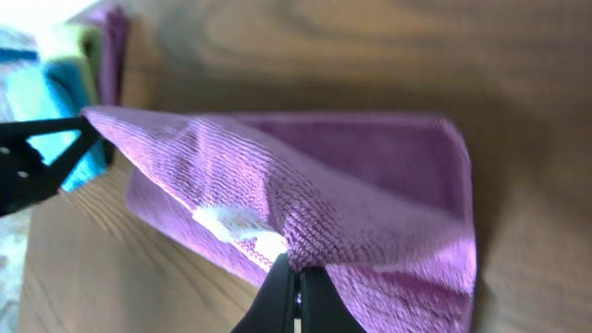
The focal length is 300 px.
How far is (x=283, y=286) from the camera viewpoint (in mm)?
70

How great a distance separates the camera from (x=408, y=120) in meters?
0.156

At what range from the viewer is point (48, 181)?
0.234 meters

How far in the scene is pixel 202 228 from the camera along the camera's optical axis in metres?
0.257

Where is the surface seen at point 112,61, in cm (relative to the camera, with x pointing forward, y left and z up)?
(40.1, 24.4, 14.0)

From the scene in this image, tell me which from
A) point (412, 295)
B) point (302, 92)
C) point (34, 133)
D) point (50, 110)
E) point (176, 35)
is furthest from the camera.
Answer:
point (50, 110)

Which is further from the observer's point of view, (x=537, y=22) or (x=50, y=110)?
(x=50, y=110)

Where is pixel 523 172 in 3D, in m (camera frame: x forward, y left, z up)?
(0.125, -0.097, -0.003)

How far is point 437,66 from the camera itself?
15.0cm

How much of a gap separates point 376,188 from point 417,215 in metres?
0.028

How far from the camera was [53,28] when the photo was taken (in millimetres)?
398

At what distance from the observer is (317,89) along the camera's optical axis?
0.196 meters

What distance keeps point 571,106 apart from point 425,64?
0.063m

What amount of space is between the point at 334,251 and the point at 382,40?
5.07 inches

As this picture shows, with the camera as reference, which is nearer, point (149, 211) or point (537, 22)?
point (537, 22)

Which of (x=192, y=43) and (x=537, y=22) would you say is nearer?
(x=537, y=22)

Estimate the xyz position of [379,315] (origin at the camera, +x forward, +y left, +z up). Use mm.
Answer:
(153, -44, -77)

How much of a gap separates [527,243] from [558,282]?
0.016 metres

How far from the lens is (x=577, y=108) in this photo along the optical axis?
116 mm

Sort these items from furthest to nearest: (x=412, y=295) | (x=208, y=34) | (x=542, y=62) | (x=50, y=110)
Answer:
(x=50, y=110)
(x=208, y=34)
(x=412, y=295)
(x=542, y=62)

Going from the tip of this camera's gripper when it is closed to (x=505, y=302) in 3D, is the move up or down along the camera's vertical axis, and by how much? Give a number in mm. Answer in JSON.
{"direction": "down", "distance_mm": 24}

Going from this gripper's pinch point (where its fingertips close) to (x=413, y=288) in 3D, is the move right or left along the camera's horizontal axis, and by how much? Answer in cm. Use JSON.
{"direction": "right", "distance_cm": 5.9}

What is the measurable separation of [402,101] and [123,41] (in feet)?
1.330

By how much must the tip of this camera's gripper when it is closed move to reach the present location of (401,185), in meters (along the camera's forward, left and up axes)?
(0.059, -0.056, 0.024)

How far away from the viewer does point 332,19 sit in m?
0.192

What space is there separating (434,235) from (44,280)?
2.404 feet

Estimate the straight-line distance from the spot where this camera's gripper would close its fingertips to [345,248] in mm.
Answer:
19
